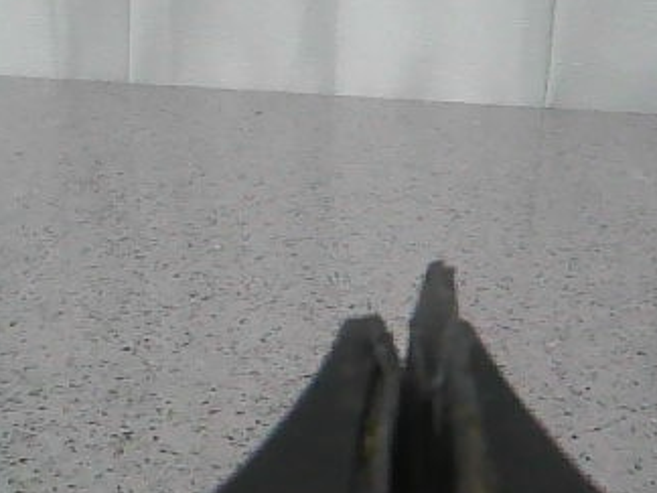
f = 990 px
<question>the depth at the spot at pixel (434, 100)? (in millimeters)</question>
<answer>approximately 756 millimetres</answer>
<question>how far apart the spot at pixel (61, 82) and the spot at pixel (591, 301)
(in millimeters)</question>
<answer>approximately 502 millimetres</answer>
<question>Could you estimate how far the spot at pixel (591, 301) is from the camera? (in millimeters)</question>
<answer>approximately 418 millimetres</answer>
